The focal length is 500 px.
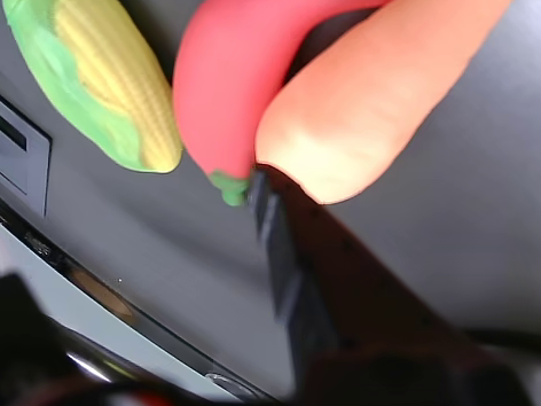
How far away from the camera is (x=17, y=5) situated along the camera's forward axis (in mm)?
173

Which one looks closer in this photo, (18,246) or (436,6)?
(436,6)

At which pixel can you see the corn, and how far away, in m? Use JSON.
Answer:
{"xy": [92, 62], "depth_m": 0.186}

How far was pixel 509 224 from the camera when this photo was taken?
197 millimetres

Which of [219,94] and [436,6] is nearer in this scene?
[436,6]

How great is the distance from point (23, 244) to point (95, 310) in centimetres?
11.1

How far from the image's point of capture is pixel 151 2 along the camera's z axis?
0.642 feet

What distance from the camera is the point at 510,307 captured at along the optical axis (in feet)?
0.78

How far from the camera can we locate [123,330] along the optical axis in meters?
0.52

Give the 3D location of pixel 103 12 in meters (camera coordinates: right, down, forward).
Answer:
(-0.070, -0.080, 0.186)

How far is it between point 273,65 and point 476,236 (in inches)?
4.82

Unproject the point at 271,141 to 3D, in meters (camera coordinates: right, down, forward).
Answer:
(0.000, -0.020, 0.162)

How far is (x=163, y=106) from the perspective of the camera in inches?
8.36

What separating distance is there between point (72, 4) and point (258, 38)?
0.284 ft

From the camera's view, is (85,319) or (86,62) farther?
(85,319)

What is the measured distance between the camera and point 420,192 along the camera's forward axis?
209mm

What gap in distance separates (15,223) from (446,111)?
48.5 cm

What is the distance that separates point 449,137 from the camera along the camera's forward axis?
18.0cm
